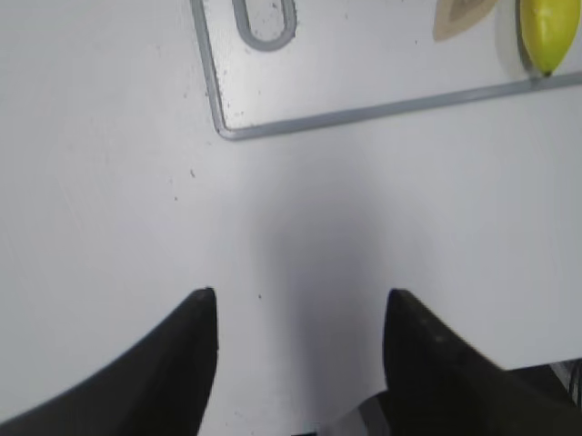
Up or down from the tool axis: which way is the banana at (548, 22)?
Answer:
Move up.
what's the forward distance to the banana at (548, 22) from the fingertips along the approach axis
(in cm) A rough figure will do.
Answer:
Something like 19 cm.
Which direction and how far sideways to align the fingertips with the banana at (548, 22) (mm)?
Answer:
151 mm right.
